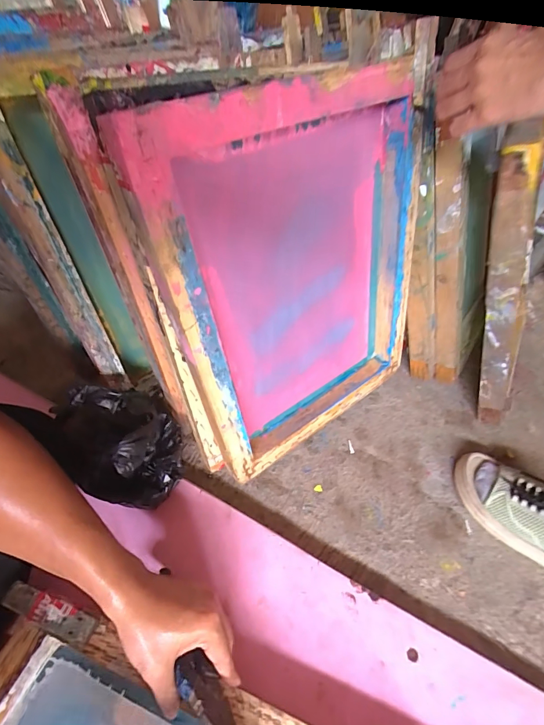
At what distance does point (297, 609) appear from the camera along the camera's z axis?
1.476ft

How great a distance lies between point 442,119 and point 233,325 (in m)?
0.310

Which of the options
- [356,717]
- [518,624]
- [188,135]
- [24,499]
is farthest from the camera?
[518,624]

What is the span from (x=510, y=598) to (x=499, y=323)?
1.252ft

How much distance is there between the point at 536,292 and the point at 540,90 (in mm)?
814

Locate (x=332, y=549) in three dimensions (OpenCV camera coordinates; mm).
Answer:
(85, 265, 515)

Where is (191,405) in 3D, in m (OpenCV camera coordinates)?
(-0.107, 0.057, 0.483)

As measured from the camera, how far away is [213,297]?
1.396 ft

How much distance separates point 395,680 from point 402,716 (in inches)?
1.17

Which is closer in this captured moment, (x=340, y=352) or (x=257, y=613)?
(x=257, y=613)

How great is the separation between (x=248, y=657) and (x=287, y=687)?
0.171ft

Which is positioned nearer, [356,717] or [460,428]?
[356,717]

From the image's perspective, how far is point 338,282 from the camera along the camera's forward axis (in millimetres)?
544

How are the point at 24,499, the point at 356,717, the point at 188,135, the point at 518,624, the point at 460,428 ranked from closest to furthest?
the point at 188,135 < the point at 24,499 < the point at 356,717 < the point at 518,624 < the point at 460,428

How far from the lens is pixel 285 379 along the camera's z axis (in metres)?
0.562

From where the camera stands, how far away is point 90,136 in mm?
352

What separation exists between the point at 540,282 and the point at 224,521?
102.0cm

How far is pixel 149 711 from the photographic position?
14.98 inches

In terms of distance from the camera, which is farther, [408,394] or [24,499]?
[408,394]

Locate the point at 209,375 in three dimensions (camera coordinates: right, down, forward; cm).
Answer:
(-7.2, 1.5, 41.8)

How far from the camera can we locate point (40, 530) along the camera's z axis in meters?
0.349

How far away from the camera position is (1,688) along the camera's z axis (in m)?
0.359

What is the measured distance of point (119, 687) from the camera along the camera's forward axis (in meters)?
0.392
